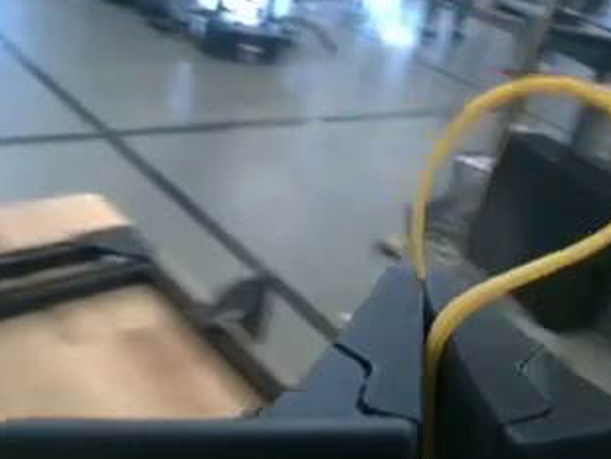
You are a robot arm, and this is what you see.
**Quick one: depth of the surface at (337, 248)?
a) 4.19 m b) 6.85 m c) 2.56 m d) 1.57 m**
c

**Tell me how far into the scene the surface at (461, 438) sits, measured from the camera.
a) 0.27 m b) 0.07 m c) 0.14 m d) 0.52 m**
b

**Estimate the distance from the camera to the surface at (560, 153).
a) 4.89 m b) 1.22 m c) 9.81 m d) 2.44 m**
d

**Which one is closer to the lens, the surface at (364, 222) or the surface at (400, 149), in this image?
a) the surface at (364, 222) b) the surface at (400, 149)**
a

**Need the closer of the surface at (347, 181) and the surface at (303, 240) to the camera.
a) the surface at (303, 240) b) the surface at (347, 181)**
a

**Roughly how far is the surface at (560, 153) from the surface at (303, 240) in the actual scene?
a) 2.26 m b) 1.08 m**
b

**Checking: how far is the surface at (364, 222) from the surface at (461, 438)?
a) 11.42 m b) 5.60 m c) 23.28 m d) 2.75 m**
d

